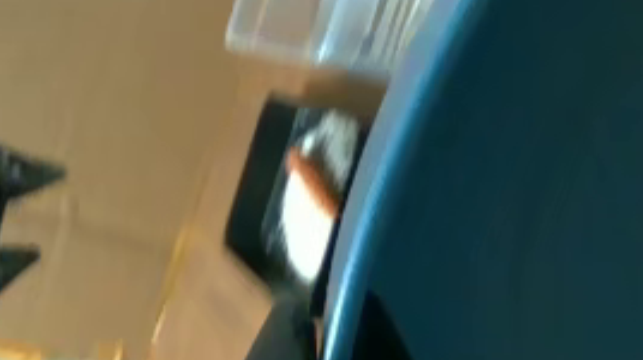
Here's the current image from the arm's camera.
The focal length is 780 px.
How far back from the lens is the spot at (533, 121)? 114mm
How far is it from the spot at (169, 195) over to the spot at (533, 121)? 1111mm
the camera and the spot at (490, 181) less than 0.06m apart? nope
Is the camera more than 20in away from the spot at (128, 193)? yep
